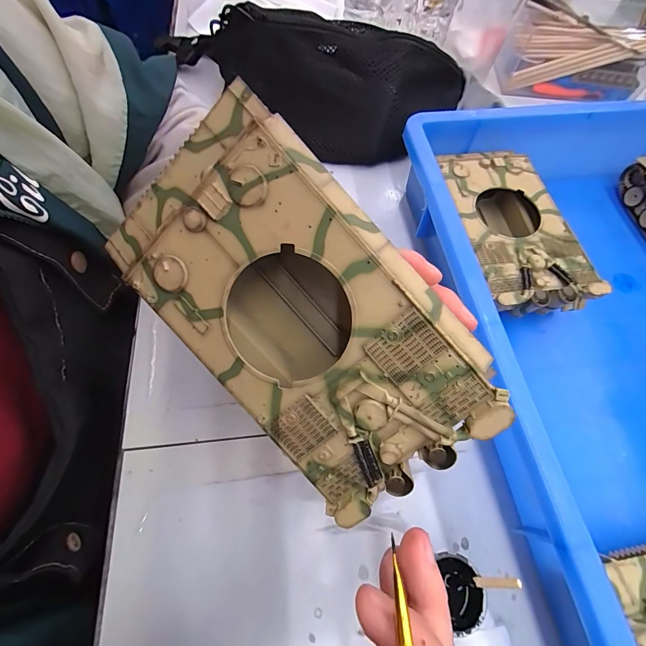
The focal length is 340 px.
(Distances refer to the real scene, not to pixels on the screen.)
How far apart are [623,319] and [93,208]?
0.453 metres

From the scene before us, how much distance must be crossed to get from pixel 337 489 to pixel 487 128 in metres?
0.344

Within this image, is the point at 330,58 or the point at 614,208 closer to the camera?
the point at 330,58

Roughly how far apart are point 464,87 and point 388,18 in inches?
4.53

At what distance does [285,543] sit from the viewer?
22.7 centimetres

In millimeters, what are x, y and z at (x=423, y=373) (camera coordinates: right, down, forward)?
(40, 20, 136)

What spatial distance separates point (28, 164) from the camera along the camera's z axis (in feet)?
0.660

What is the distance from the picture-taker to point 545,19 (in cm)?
43.3

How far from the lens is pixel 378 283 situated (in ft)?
0.434

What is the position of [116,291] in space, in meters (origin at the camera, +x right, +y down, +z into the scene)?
(-0.162, -0.025, 0.266)

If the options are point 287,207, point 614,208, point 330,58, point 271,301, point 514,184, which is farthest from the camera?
point 614,208

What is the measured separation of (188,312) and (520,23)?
0.561 metres

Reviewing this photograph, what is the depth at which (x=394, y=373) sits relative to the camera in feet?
0.456

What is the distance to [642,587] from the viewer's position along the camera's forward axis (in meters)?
0.190

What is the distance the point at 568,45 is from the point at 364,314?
53.6cm

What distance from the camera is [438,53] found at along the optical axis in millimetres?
351

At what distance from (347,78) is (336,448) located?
1.172 feet

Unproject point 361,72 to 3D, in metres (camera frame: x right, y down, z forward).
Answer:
(0.037, -0.242, 0.327)

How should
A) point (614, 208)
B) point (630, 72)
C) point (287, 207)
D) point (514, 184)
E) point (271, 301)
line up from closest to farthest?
1. point (287, 207)
2. point (271, 301)
3. point (514, 184)
4. point (614, 208)
5. point (630, 72)

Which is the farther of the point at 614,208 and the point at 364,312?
the point at 614,208

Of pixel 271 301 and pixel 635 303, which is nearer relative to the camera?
pixel 271 301

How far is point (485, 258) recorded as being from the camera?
0.265 m

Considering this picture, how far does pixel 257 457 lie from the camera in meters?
0.247
